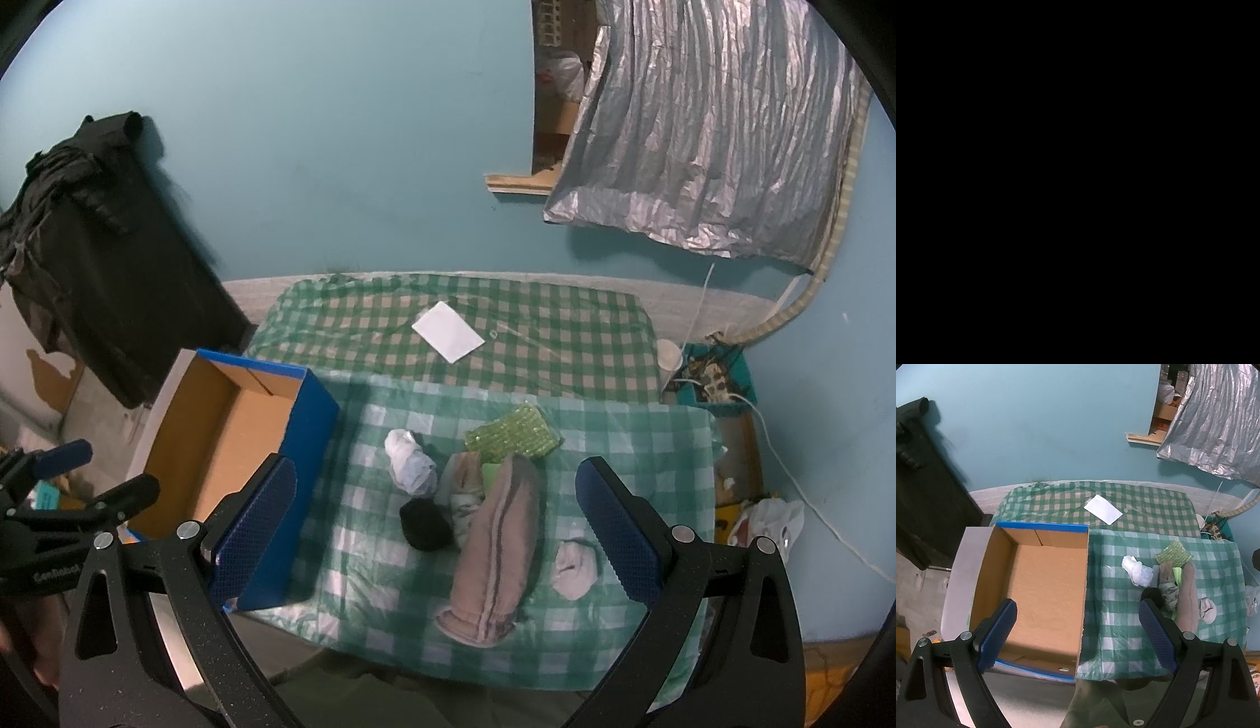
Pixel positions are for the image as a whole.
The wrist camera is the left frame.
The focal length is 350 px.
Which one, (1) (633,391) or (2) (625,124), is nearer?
(2) (625,124)

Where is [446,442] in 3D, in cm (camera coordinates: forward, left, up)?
(44.3, -1.4, -10.4)

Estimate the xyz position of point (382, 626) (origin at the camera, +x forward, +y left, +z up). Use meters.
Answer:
(0.318, 0.061, -0.313)

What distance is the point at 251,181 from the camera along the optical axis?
2.473ft

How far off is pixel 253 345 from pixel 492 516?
97.6 cm

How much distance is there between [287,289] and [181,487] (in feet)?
2.707

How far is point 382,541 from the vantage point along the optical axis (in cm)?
38.0

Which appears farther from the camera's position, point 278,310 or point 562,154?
point 278,310

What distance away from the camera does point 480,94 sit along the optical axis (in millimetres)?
536

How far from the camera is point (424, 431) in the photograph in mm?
453

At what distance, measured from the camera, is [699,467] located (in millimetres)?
358

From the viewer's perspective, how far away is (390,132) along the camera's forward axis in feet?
2.081

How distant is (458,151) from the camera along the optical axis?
2.176 ft

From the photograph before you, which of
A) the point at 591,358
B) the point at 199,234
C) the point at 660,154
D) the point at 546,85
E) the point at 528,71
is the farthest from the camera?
the point at 199,234

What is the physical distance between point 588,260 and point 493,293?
0.954 ft

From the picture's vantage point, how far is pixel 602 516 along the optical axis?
8.6cm

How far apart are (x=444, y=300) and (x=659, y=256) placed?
65.1cm
